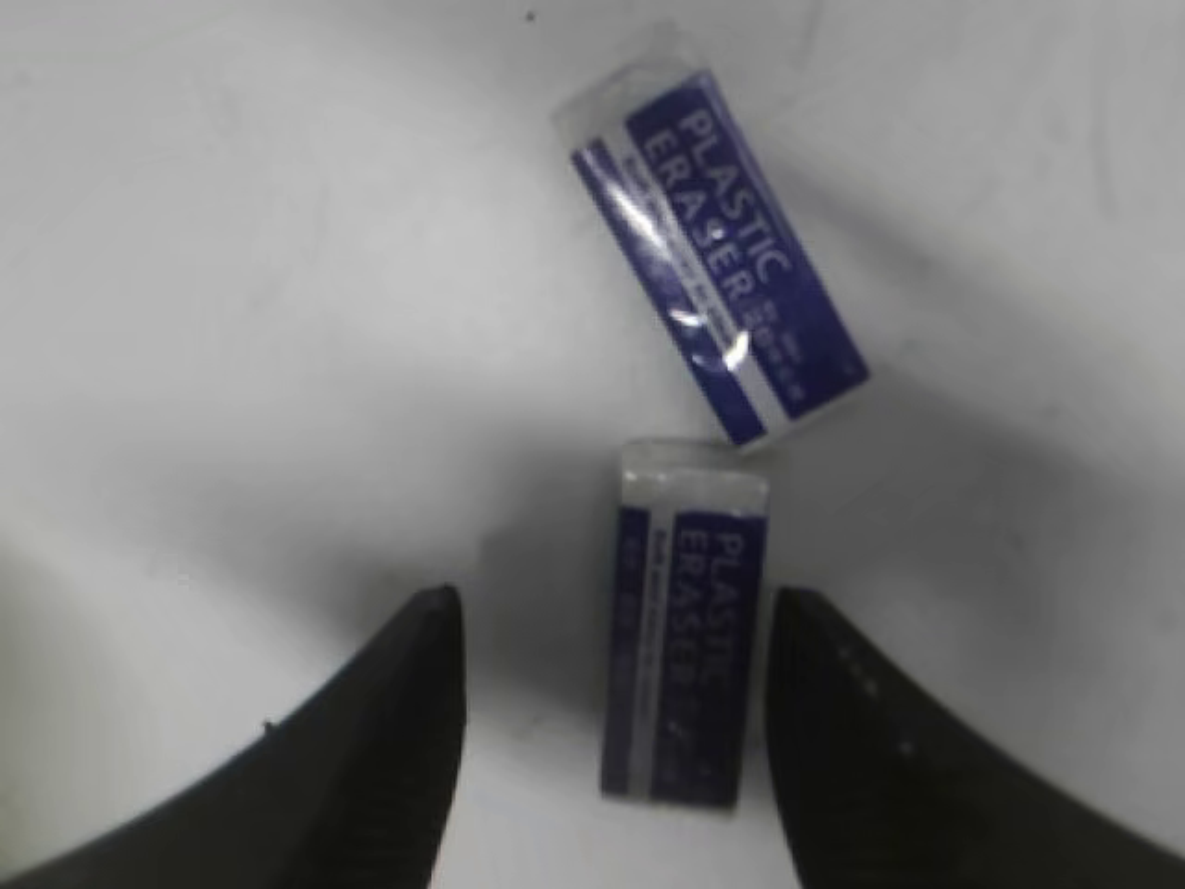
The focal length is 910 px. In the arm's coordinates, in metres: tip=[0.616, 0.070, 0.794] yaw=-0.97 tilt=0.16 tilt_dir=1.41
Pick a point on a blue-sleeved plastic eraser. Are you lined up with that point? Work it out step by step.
Blue-sleeved plastic eraser: at (686, 639)
Where the gripper would land: (618, 653)
Offset right in the picture: about 0.009 m
Offset up in the picture: about 0.003 m
Picture right, in the arm's axes = (cos(yaw), sin(yaw)) = (cos(-0.97), sin(-0.97)) = (0.565, -0.825)
Picture up, in the arm's axes = (-sin(yaw), cos(yaw)) = (0.825, 0.565)
Move = offset right * picture right + offset up * picture up = 0.009 * (0.565, -0.825) + 0.003 * (0.825, 0.565) = (0.008, -0.006) m
Goal = tip + move = (0.616, 0.070) + (0.008, -0.006) = (0.624, 0.064) m
Distance to move = sqrt(0.008^2 + (-0.006)^2) = 0.010 m
Lined up (within 0.02 m)? 0.010 < 0.02, so yes
